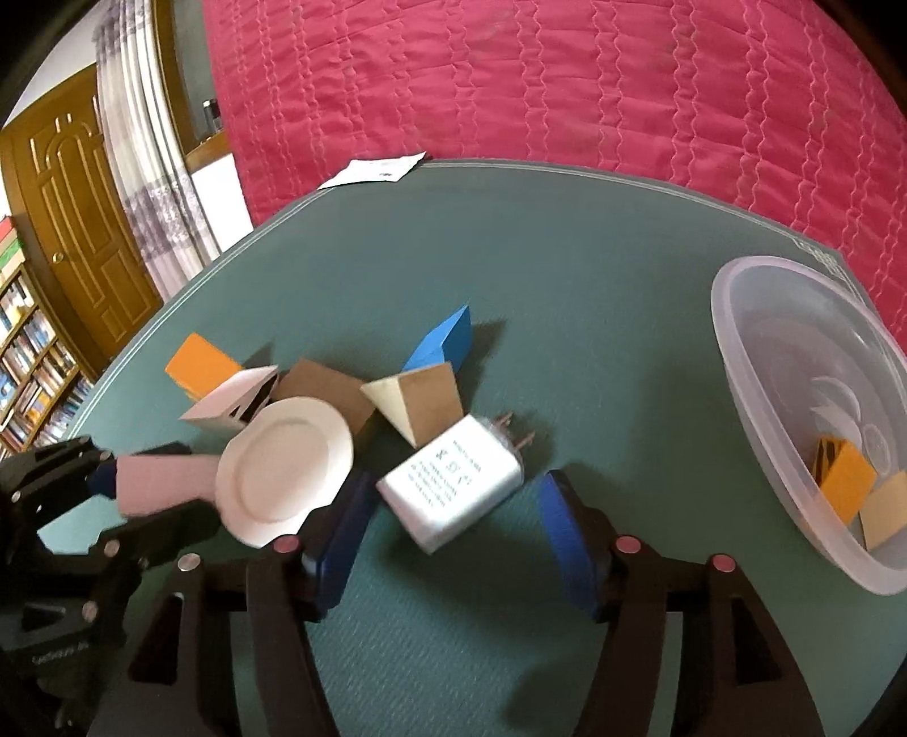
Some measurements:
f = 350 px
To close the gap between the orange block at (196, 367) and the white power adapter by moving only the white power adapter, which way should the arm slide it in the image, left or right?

Left

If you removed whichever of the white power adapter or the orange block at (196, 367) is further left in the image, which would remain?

The white power adapter

